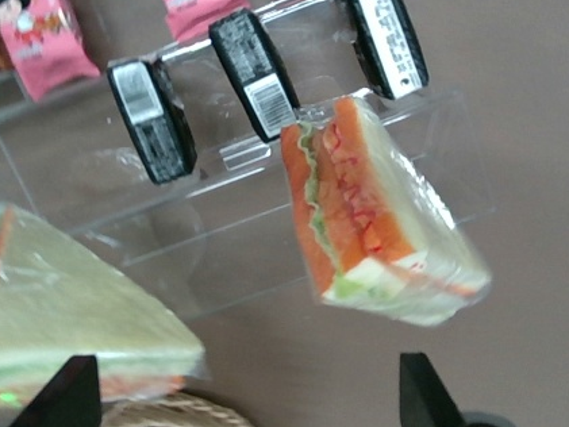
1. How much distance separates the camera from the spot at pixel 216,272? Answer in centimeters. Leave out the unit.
47.7
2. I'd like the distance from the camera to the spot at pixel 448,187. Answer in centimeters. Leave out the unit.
45.5
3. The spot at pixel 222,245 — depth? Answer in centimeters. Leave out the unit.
46.9
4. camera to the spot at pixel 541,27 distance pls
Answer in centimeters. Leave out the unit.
41.6
